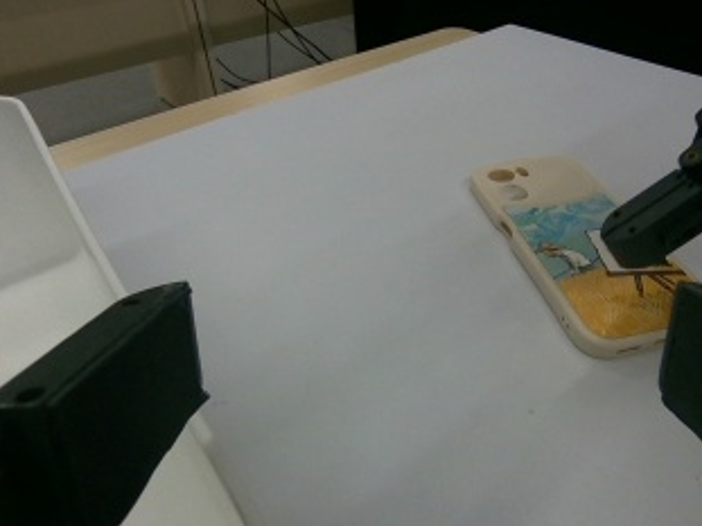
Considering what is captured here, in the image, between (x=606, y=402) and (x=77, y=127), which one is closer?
(x=606, y=402)

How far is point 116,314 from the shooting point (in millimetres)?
80

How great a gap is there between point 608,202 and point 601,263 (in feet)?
0.211

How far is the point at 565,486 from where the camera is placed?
7.35 inches

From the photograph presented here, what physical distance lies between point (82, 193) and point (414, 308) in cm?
25.6

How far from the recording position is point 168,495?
0.638ft

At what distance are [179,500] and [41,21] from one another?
5.177 feet

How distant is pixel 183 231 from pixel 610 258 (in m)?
0.260

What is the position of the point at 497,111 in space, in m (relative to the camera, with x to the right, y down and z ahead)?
(0.134, -0.138, 0.437)

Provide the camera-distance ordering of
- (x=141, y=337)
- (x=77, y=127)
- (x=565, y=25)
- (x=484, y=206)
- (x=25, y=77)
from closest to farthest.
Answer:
1. (x=141, y=337)
2. (x=484, y=206)
3. (x=565, y=25)
4. (x=25, y=77)
5. (x=77, y=127)

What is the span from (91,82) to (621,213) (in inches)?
102.25

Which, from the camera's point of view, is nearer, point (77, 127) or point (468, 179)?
point (468, 179)

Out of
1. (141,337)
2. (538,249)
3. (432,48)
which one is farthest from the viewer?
(432,48)

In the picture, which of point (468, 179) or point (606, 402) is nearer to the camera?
point (606, 402)

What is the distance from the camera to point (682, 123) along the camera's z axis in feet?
1.329

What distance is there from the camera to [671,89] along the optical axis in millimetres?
455

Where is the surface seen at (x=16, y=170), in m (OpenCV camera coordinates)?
(-0.172, -0.048, 0.265)

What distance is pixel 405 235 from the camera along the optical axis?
309mm

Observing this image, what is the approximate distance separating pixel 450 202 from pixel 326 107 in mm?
182

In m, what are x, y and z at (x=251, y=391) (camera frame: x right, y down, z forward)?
(-0.045, 0.059, 0.229)

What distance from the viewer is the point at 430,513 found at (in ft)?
0.601

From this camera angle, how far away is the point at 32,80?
4.680ft

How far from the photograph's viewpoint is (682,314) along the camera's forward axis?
8.0cm
